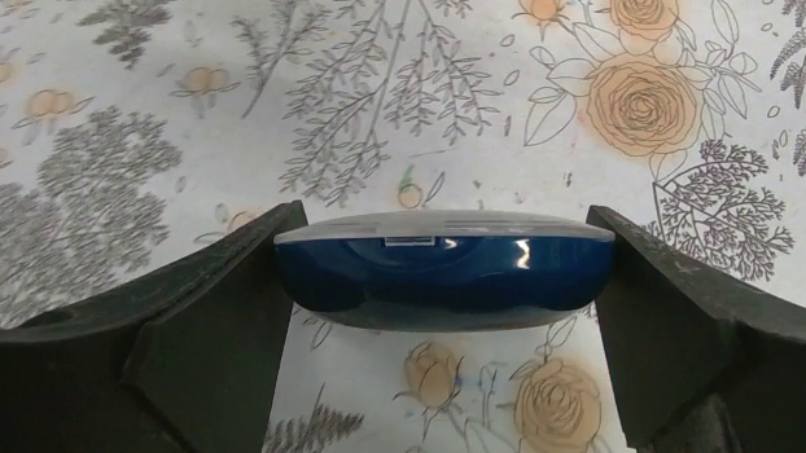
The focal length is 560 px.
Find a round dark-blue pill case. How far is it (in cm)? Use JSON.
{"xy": [416, 269], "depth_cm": 9.0}
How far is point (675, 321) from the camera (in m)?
0.09
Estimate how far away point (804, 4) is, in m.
0.21
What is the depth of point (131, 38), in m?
0.22
